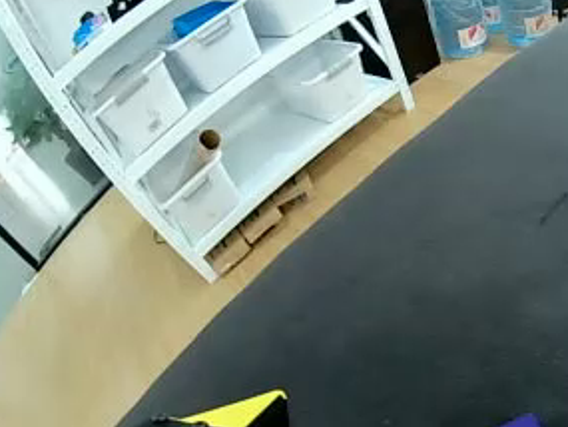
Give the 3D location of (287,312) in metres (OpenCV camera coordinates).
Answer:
(0.001, 0.085, 0.362)

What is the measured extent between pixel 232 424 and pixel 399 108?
1.907 m

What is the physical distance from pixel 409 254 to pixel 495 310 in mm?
92

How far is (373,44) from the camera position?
5.568 feet

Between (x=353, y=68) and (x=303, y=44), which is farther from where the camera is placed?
(x=353, y=68)

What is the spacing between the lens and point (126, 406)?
1.505 m

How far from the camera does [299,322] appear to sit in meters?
0.349

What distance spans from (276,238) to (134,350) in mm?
793

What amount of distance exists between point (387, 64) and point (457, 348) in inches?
64.91

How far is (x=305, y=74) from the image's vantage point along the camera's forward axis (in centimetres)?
168.7

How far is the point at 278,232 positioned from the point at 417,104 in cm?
84.7

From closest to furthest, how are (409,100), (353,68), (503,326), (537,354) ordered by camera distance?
1. (537,354)
2. (503,326)
3. (353,68)
4. (409,100)

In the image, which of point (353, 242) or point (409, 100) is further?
point (409, 100)

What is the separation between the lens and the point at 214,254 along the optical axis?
5.552ft

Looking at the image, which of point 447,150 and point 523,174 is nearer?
point 523,174

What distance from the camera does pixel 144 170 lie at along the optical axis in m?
1.379

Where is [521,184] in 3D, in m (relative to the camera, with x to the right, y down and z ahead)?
(0.204, -0.028, 0.324)

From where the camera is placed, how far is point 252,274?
1589mm

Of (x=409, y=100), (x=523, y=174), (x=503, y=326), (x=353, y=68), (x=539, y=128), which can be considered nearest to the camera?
(x=503, y=326)

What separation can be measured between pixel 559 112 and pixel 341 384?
0.343 metres

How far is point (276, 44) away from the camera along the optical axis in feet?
4.777

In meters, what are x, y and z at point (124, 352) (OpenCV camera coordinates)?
(-0.750, 0.567, 1.711)

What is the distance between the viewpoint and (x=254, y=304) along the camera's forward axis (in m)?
0.389
